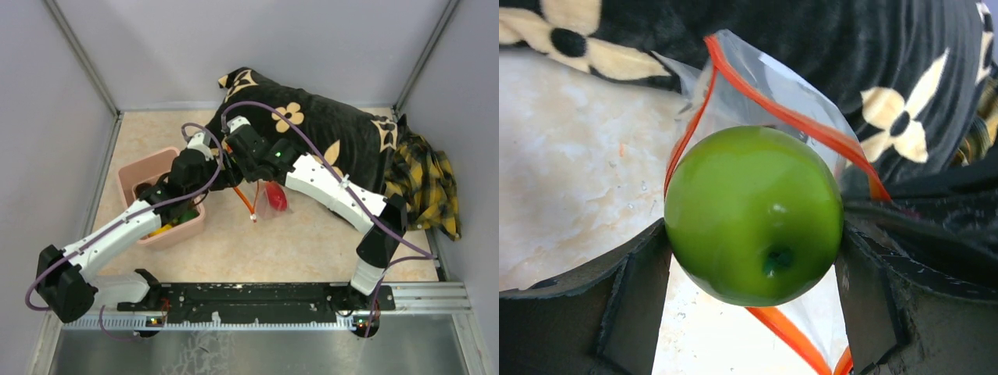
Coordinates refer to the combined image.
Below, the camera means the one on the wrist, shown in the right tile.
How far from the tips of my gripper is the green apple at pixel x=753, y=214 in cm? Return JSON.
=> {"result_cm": 5}
